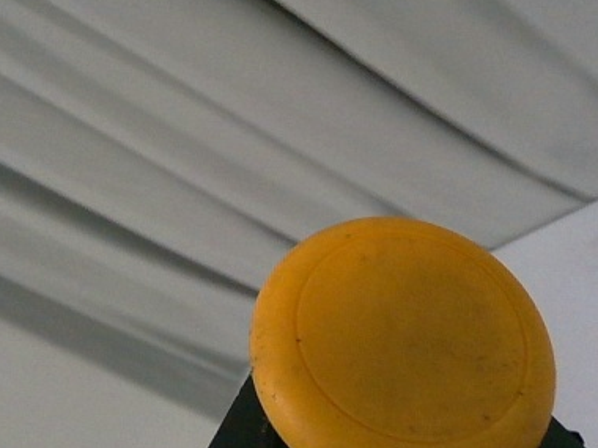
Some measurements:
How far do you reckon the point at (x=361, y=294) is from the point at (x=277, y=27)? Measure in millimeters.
Around 356 mm.

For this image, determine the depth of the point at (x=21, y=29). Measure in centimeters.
43.3 cm from the camera.

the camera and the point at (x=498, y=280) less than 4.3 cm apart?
No

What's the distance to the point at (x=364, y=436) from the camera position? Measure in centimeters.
About 6.6 cm from the camera.

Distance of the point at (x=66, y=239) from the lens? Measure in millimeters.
Close to 666 mm.

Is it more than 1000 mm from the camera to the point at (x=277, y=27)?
No

